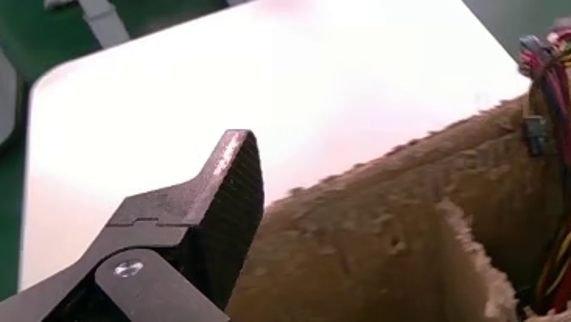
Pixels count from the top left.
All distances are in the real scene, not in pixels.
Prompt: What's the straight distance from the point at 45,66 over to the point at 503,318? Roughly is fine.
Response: Approximately 2.24 meters.

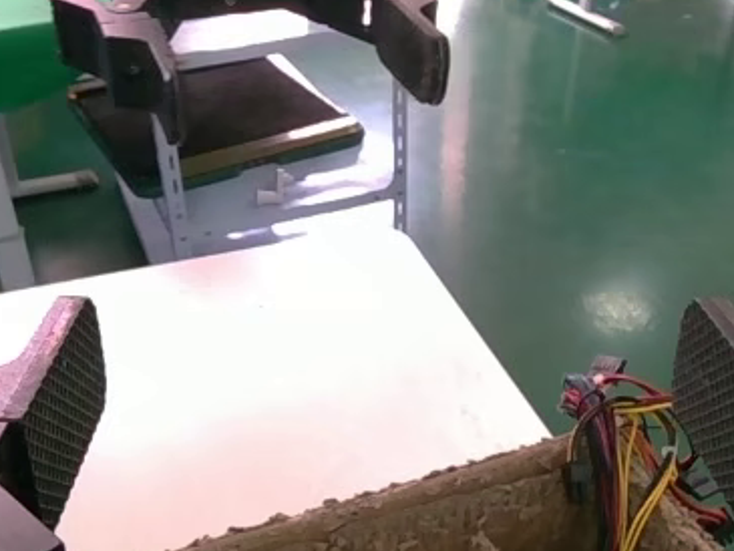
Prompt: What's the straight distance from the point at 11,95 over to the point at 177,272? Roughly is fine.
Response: Approximately 0.49 meters.

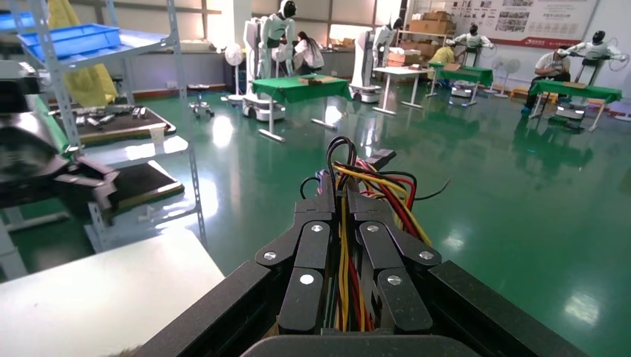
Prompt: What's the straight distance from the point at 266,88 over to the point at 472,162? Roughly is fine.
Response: Approximately 2.55 meters.

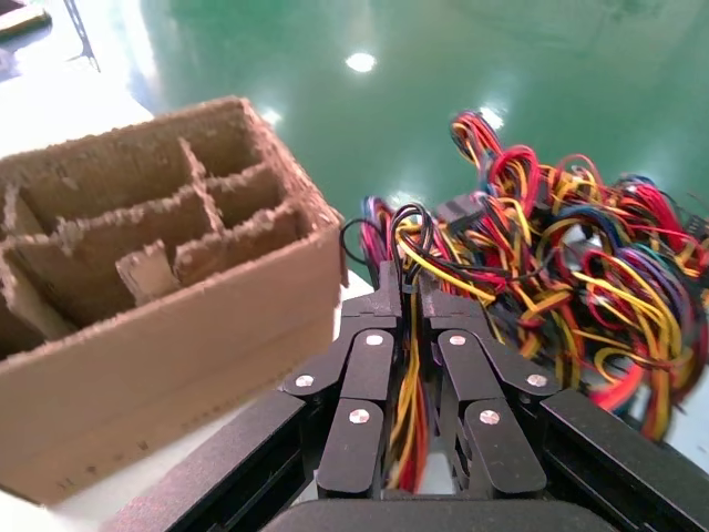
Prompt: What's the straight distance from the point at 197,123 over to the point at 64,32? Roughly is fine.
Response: Approximately 1.54 meters.

